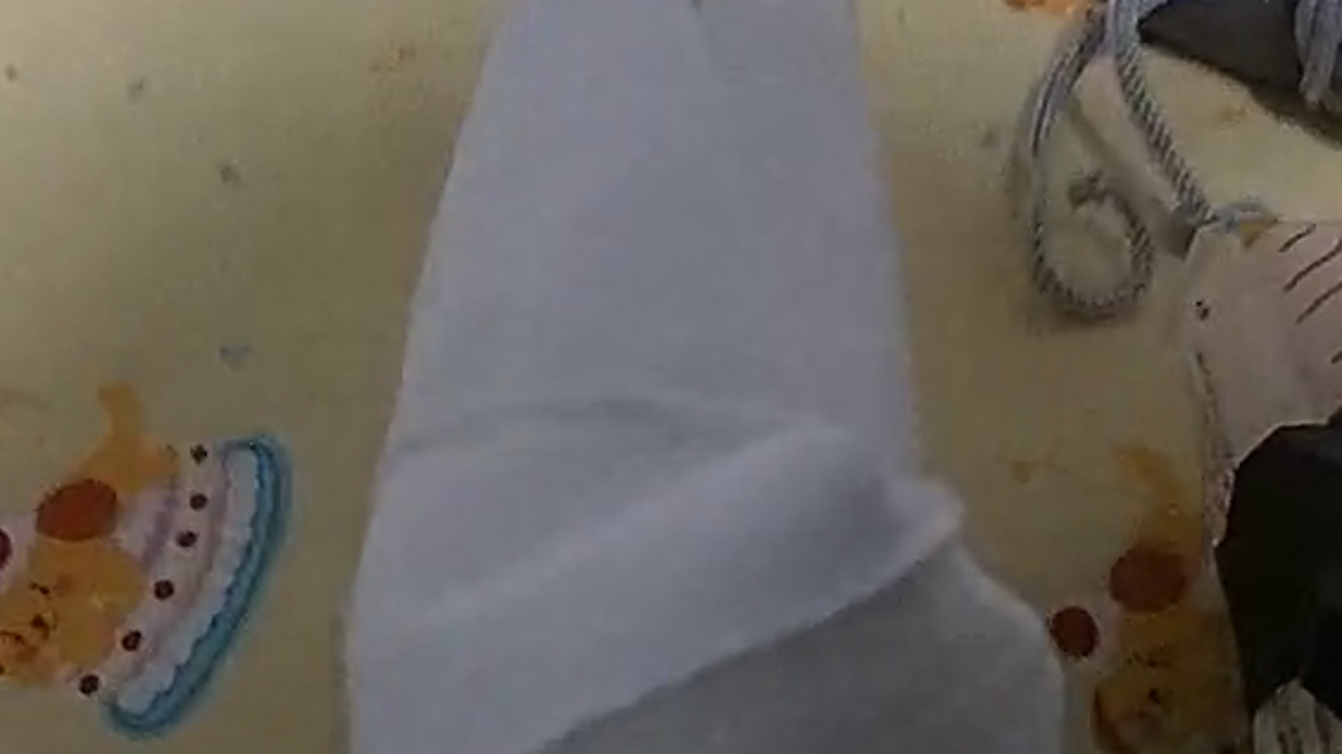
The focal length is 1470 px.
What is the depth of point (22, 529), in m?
0.149
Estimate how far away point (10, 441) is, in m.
0.156
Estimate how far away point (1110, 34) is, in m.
0.192
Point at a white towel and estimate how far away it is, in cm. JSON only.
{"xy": [703, 717], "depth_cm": 5.9}
